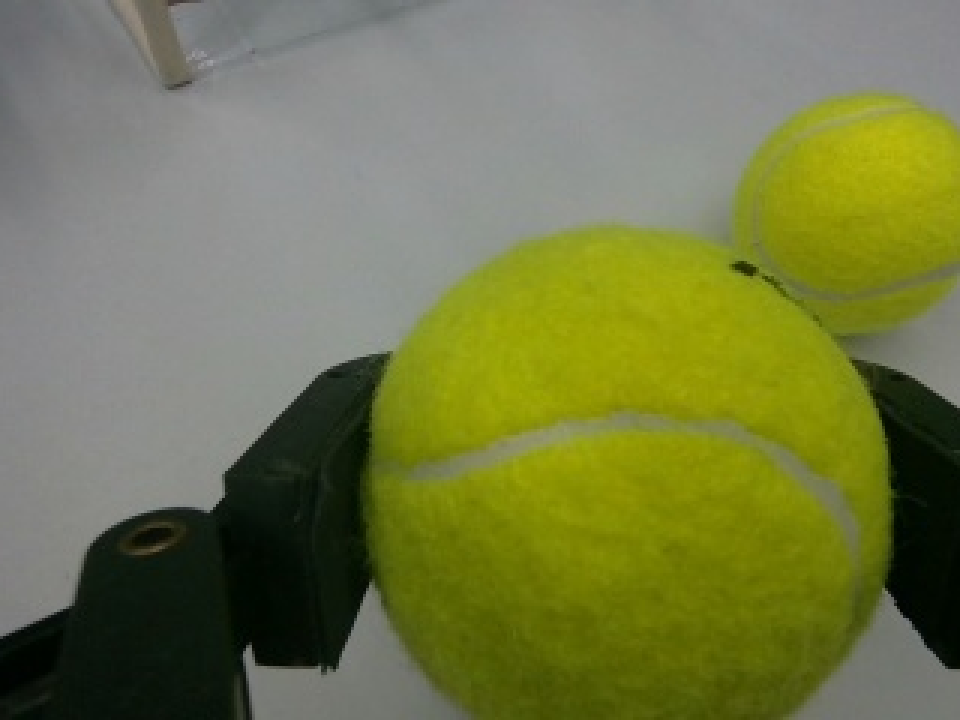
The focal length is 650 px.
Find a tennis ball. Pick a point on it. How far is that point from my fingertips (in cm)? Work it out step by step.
Where the fingertips would meet: pixel (605, 397), depth ≈ 11.2 cm
Tennis ball: pixel (628, 496), depth ≈ 6.0 cm
Ahead = object depth − fingertip depth = 6.0 − 11.2 = -5.2 cm
Right of the fingertips ≈ -0.2 cm
Down from the fingertips ≈ 0.6 cm
Total distance = √(ahead² + right² + down²) = √((-5.2)² + (-0.2)² + 0.6²) = 5.2 cm
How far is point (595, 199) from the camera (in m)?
0.227
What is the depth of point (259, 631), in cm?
7.0
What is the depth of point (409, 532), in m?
0.069
